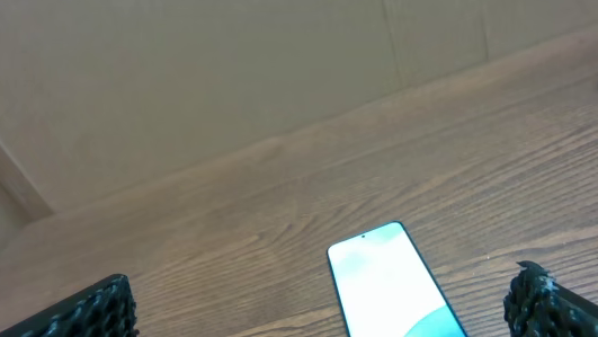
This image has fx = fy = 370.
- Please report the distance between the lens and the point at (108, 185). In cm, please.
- 66.7 cm
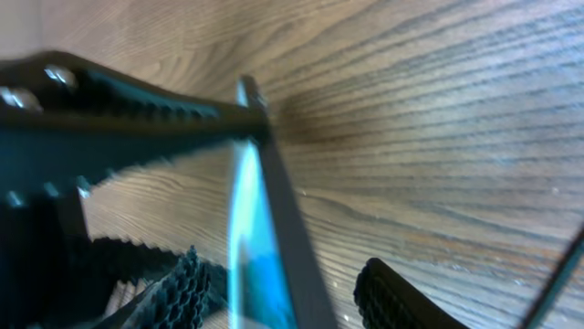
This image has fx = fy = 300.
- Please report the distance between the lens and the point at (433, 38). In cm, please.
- 15.5 cm
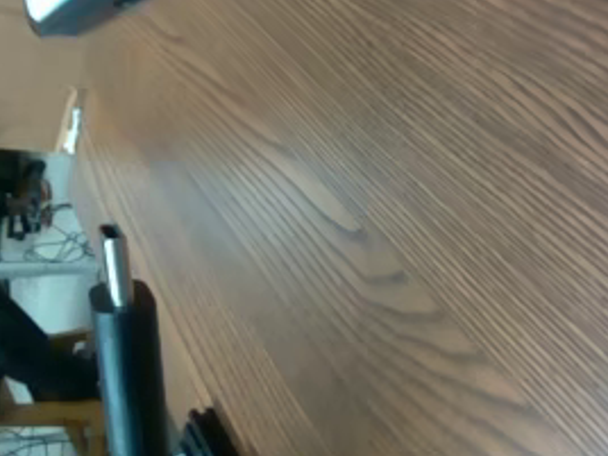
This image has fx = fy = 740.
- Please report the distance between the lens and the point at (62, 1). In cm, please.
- 9.1 cm
